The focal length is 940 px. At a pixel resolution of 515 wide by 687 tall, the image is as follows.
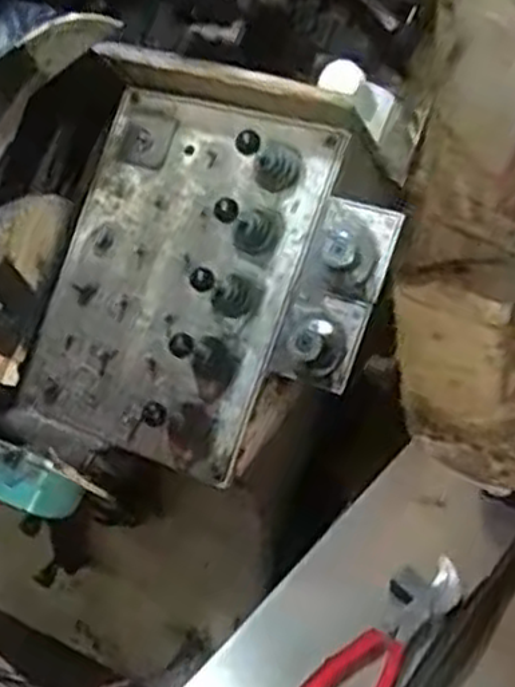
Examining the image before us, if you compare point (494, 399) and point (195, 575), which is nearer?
point (494, 399)

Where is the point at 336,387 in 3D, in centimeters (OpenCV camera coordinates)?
(6.7, 3.9, 82.4)

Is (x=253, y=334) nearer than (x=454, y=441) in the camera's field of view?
No

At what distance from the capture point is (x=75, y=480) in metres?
0.850

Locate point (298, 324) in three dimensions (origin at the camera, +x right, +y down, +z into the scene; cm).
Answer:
(3.5, -1.6, 83.4)

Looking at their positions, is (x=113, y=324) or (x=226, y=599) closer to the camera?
(x=113, y=324)

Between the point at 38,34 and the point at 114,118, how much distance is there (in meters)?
0.132

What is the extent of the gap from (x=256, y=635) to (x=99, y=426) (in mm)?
271

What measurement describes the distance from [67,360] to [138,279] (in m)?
0.107

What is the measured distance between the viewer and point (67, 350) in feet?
2.988

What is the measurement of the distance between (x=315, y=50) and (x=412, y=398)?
2.641 ft

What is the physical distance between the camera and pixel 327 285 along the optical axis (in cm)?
83.3

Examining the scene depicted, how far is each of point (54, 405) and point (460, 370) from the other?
0.687 meters

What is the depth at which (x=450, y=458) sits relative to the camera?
0.299 m

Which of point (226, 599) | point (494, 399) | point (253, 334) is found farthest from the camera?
point (226, 599)

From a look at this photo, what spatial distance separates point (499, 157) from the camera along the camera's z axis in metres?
0.233

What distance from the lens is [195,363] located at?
33.58 inches

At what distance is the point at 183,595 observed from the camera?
44.38 inches

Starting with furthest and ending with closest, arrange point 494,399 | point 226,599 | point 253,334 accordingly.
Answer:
1. point 226,599
2. point 253,334
3. point 494,399

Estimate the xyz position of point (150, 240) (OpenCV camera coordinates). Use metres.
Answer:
(-0.105, -0.100, 0.907)

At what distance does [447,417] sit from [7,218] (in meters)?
0.657

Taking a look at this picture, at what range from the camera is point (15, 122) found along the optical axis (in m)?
0.852

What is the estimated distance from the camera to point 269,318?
33.47 inches
